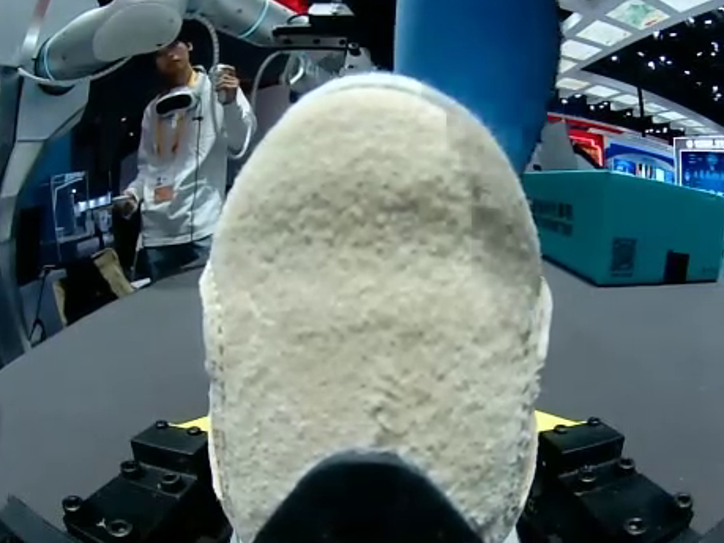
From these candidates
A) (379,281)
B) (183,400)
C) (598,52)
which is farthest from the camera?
(598,52)

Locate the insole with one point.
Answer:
(473,18)

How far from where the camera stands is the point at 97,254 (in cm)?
151.2

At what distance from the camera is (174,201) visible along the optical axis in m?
1.170

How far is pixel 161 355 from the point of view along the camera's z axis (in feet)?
0.729

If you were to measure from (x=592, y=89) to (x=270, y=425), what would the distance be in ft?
23.391

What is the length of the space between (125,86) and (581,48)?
6769 millimetres

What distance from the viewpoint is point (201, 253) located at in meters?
1.247

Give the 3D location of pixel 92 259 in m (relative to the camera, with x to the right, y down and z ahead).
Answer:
(-1.558, -0.091, 1.466)

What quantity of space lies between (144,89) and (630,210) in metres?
4.234

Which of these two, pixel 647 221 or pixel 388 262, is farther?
pixel 647 221

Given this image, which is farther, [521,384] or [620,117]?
[620,117]

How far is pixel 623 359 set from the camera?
6.96 inches

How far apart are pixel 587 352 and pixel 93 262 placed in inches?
83.50

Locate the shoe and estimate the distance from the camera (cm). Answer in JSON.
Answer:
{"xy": [371, 303], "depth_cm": 5.2}

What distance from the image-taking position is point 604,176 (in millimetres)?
302

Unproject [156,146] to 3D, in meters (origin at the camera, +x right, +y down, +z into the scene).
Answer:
(-0.852, -0.527, 1.130)

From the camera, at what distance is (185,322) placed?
286 mm

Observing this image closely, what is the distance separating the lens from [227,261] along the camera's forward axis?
59 millimetres
